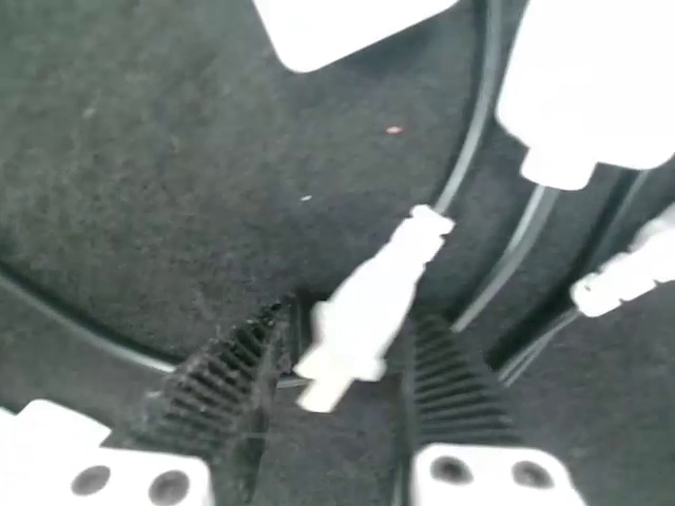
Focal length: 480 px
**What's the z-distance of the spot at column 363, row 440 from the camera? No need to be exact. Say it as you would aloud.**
Fifteen centimetres

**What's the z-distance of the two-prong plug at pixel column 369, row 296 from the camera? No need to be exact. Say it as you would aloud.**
Twelve centimetres

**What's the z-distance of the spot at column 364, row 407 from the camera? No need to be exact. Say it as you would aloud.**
Fourteen centimetres

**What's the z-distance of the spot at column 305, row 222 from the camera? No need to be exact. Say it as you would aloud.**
Eleven centimetres

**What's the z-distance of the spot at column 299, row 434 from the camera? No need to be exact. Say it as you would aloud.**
Fifteen centimetres

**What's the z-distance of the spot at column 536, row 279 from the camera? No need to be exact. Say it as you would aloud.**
Twelve centimetres

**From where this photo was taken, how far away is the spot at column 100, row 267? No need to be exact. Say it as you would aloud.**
Twelve centimetres

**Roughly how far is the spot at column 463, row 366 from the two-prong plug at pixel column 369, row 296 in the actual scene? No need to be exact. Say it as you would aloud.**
Three centimetres

